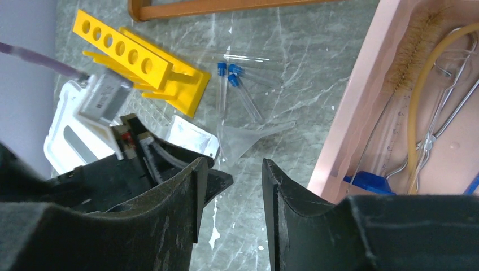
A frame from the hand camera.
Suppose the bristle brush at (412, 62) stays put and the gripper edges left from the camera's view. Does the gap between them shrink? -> No.
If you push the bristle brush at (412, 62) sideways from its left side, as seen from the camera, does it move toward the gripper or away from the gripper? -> Away from the gripper.
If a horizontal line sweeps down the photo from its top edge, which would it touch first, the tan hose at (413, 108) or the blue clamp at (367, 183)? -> The tan hose.
